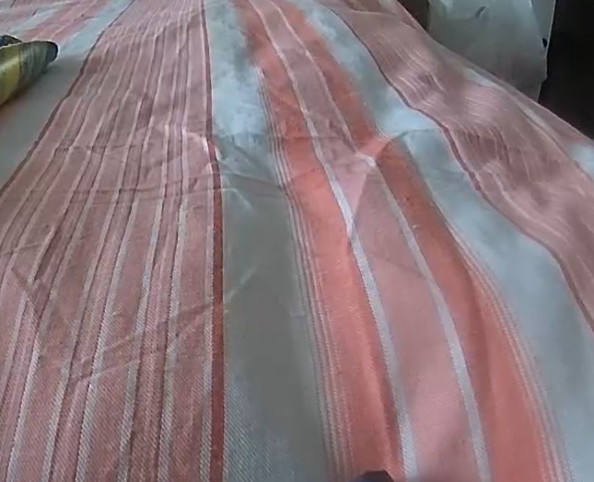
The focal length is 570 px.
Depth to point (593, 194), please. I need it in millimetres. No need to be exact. 226mm
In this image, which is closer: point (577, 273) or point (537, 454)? Point (537, 454)
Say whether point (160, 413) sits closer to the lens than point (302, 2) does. Yes
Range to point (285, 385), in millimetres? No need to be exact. 121mm
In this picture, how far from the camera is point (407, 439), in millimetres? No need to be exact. 112mm
